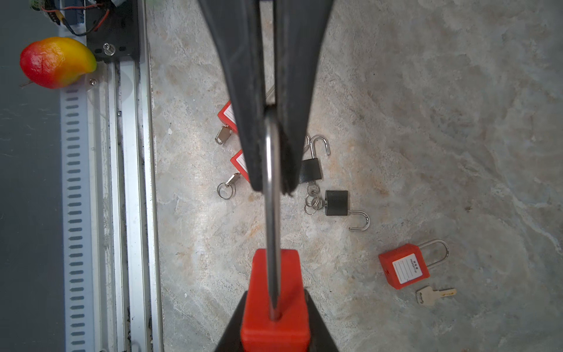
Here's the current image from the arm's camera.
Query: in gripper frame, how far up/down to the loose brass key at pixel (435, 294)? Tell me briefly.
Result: It's 15.0 cm down in the gripper's frame.
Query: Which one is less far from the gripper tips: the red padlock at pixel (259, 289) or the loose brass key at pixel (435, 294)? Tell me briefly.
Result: the red padlock
